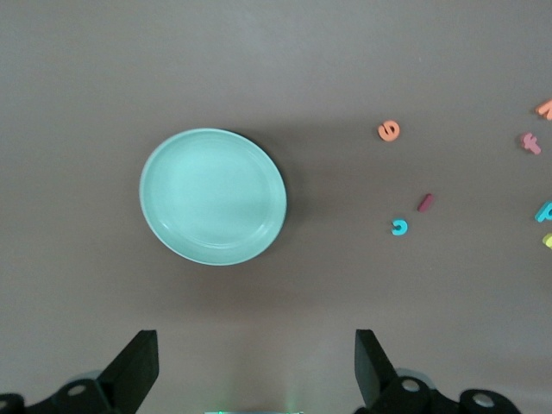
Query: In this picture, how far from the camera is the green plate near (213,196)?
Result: ~0.474 m
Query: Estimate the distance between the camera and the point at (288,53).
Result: ~0.407 m
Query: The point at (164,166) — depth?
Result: ~0.448 m
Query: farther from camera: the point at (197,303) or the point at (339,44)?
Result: the point at (197,303)
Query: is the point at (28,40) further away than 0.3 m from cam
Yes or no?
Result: yes
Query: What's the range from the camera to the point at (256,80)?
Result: ~0.419 m
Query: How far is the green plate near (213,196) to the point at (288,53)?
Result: ~0.211 m
